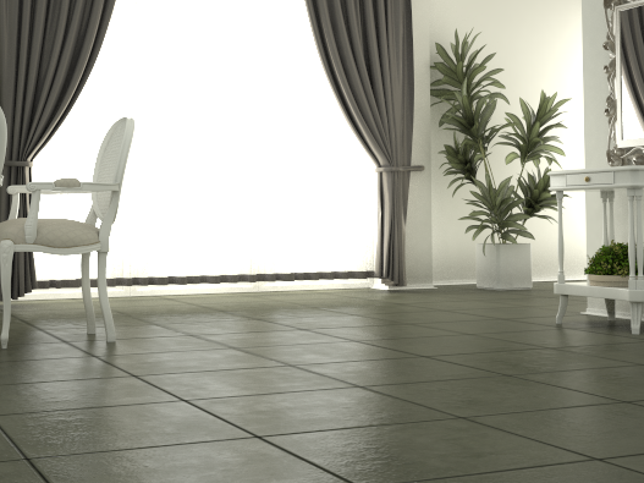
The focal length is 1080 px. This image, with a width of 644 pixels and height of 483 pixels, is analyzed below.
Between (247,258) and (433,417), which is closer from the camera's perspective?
(433,417)

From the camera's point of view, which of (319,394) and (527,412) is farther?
(319,394)

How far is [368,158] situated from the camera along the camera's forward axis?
8.29 meters

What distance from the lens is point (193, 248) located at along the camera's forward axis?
7.76 metres

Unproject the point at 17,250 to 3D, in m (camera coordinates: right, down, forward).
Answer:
(-1.34, 0.04, 4.74)

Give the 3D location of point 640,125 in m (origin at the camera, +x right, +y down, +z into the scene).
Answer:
(1.71, -0.62, 5.78)

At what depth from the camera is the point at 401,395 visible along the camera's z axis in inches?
137

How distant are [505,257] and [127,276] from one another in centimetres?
290

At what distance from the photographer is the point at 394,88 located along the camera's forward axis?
26.9 feet

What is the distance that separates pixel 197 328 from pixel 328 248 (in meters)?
2.70

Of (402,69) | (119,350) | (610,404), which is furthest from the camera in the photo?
(402,69)

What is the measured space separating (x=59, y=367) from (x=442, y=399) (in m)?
1.57

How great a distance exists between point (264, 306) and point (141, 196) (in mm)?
1325

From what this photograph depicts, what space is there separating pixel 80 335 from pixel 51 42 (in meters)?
2.68

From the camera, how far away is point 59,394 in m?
3.51

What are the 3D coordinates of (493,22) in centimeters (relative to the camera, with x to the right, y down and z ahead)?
(148, -189, 924)

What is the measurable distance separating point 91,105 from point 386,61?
89.2 inches

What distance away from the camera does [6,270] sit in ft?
15.5

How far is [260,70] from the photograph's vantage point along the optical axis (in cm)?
797

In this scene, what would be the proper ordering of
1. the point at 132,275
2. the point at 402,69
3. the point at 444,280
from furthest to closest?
the point at 444,280 > the point at 402,69 > the point at 132,275

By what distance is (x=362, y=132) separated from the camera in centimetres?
808

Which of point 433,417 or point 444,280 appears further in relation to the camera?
point 444,280

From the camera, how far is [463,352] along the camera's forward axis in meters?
4.54
